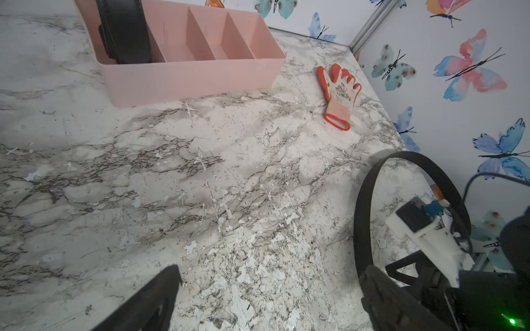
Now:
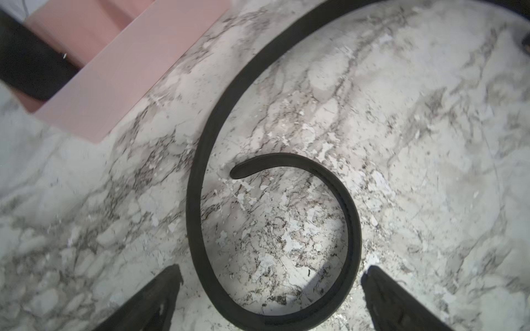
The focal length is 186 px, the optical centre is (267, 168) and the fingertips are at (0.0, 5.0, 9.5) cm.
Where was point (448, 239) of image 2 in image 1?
[344, 319]
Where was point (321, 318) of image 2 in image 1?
out of view
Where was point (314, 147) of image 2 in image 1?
[286, 211]
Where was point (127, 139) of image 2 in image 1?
[148, 121]
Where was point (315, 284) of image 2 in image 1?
[249, 319]
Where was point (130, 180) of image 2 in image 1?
[132, 155]
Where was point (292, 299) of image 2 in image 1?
[226, 325]
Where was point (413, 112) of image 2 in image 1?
[349, 222]
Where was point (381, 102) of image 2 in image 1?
[334, 205]
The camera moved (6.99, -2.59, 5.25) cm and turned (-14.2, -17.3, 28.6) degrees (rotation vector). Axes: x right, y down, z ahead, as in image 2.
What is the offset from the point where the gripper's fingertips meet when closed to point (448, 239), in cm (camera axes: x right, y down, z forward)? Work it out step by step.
Match in image 1: (344, 319)
Lens distortion: small, but non-square pixels can throw off triangulation
Estimated depth ≈ 20.1 cm
Right of the camera ≈ 19.7 cm
Down from the camera ≈ 7.2 cm
Offset = (right, down, depth) - fingertips = (19.7, 7.2, 20.1) - (0.0, 5.0, 9.5) = (19.7, 2.2, 10.6) cm
Is that point where the fingertips would close? no
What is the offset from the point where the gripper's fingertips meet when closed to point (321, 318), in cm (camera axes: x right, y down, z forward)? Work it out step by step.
Match in image 1: out of view, so can't triangulate
Estimated depth ≈ 17.2 cm
Right of the camera ≈ 5.0 cm
Down from the camera ≈ 13.0 cm
Offset = (right, down, depth) - fingertips = (5.0, 13.0, 17.2) - (0.0, 5.0, 9.5) = (5.0, 8.0, 7.7) cm
Is that point where the fingertips would close? no
